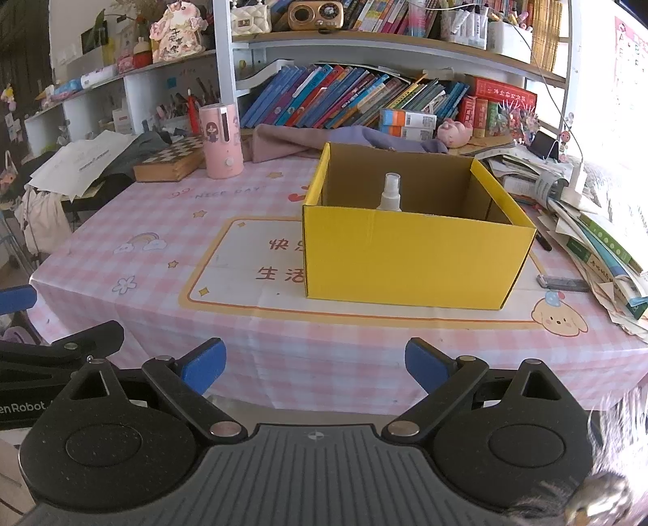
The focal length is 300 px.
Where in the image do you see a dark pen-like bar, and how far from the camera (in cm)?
(563, 283), 34.9 cm

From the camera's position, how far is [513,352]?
0.276 metres

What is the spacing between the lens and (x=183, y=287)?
0.364 metres

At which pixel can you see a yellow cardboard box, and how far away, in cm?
[409,259], 29.0 cm

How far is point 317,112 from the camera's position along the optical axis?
77.7cm

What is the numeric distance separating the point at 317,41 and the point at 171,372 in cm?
89.2

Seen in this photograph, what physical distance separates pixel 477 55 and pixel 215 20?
671mm

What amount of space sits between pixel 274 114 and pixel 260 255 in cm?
58.2

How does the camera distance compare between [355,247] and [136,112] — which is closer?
[355,247]

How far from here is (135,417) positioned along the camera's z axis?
53 mm

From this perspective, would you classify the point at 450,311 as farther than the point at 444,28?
No

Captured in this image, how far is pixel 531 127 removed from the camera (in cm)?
62.1

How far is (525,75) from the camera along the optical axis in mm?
570

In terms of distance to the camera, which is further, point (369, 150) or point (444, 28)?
point (444, 28)

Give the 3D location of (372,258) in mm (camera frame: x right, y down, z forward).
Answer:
(58, -11, 297)

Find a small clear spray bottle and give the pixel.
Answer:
(391,193)

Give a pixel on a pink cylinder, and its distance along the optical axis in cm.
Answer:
(223, 140), 57.6 cm

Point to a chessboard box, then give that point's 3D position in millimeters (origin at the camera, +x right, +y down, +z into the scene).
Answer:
[170,160], at (-339, -259, 626)

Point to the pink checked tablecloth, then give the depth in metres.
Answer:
[162, 227], 0.482 metres

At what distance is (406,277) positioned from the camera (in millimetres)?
306

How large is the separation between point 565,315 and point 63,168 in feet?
4.154

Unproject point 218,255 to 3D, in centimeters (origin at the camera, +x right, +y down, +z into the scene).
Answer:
(-13.5, -2.0, 41.4)

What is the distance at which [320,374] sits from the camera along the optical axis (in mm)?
330
